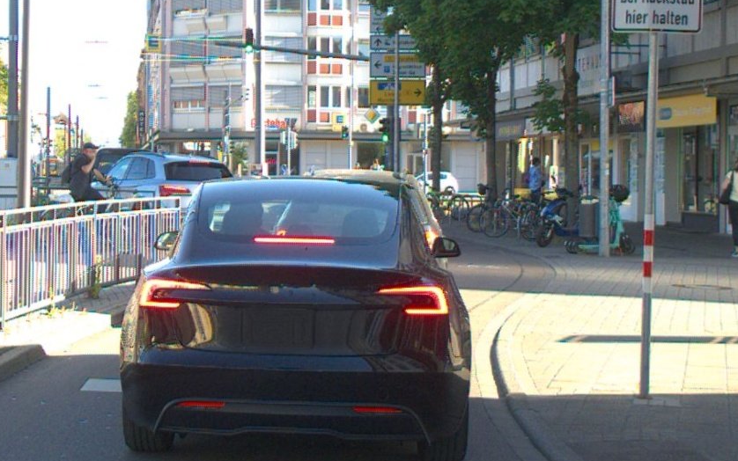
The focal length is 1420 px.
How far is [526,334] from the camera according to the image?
526 inches

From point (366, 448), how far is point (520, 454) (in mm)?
990

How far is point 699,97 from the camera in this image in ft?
103

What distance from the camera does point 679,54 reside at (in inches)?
1444

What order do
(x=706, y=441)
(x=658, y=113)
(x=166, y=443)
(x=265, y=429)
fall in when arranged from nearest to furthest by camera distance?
1. (x=265, y=429)
2. (x=166, y=443)
3. (x=706, y=441)
4. (x=658, y=113)

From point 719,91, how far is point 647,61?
8.70 m

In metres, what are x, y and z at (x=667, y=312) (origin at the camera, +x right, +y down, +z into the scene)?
(3.14, 0.83, 15.65)

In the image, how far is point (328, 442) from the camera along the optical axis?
778 cm

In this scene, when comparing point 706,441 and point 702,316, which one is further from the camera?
point 702,316

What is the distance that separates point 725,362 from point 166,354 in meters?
6.01

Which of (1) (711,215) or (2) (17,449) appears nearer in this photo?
(2) (17,449)

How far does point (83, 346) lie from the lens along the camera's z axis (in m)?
11.7

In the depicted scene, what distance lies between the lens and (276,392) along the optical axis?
6847 mm

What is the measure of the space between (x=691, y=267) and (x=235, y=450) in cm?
1660

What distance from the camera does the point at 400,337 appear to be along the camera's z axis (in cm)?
706

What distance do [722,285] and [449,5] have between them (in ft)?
33.7

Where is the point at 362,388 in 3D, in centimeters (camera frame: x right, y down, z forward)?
(-4, 71, 684)

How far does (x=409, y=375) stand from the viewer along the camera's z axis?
7.01m

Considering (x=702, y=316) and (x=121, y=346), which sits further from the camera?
(x=702, y=316)

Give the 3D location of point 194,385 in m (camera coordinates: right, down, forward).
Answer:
(-0.84, 0.72, 6.88)

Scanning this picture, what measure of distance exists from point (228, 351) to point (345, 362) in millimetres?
562

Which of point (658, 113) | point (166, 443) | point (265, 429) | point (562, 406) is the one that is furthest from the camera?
point (658, 113)

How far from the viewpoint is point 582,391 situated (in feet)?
33.1
